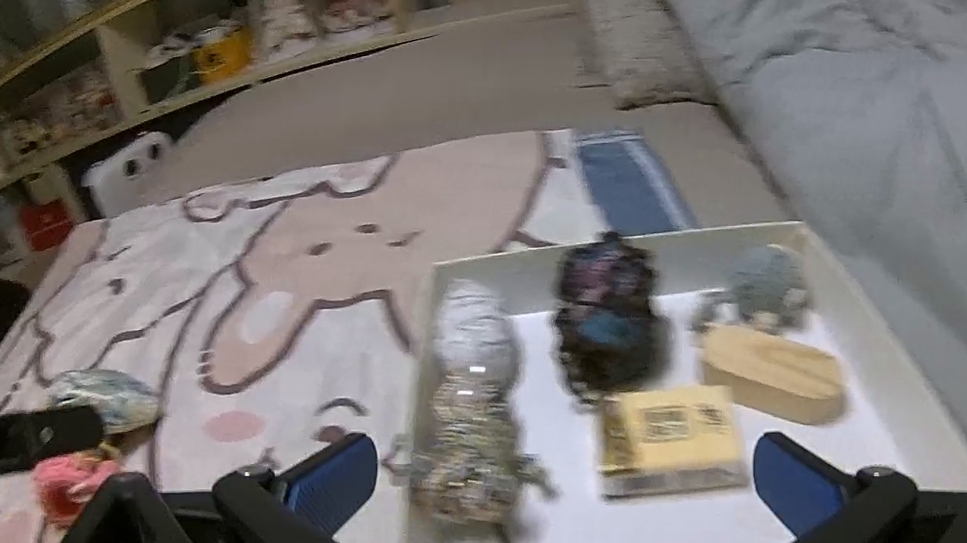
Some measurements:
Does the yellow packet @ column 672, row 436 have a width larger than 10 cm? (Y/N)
N

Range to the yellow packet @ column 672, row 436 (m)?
about 0.287 m

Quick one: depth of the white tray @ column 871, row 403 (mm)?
about 321 mm

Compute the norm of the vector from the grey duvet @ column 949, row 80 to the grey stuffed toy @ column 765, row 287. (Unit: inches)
about 10.3 in

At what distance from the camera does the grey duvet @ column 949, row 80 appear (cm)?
about 39.2 cm

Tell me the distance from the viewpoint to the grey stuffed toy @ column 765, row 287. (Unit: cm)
about 36.5 cm

